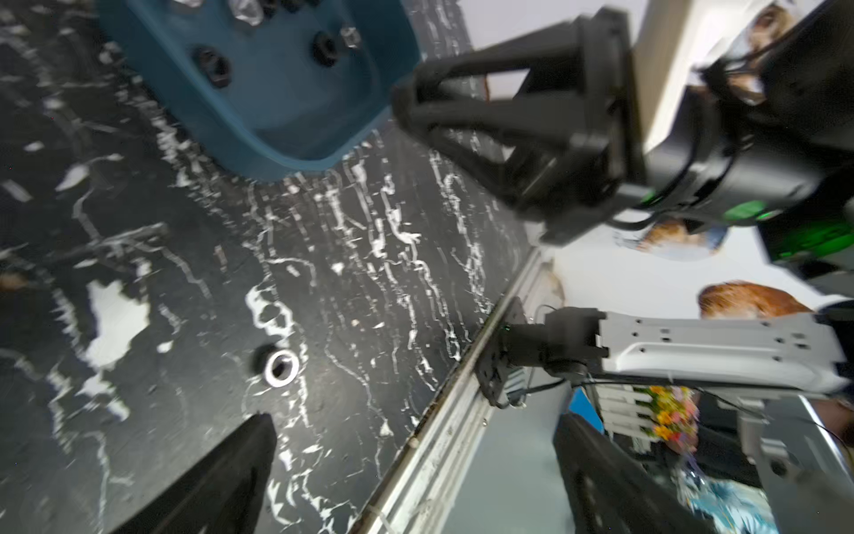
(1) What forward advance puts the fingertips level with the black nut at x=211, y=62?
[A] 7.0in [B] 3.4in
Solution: A
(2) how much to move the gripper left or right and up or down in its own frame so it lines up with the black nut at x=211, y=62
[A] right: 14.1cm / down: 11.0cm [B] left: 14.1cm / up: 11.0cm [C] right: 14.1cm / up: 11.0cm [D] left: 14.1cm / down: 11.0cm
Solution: B
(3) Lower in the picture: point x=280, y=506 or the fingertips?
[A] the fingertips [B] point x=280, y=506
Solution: B
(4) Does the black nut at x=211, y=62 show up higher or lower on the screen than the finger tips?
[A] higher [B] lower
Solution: A
